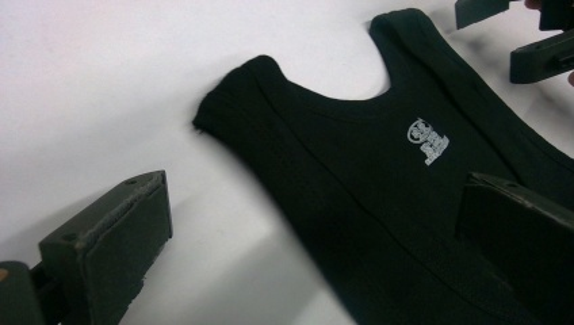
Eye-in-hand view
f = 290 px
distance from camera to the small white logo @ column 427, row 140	17.2 centimeters
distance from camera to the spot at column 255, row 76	14.7 centimeters
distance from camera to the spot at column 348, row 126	15.5 centimeters
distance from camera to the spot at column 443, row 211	14.9 centimeters
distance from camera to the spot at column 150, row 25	14.3 centimeters
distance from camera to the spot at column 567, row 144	24.2 centimeters
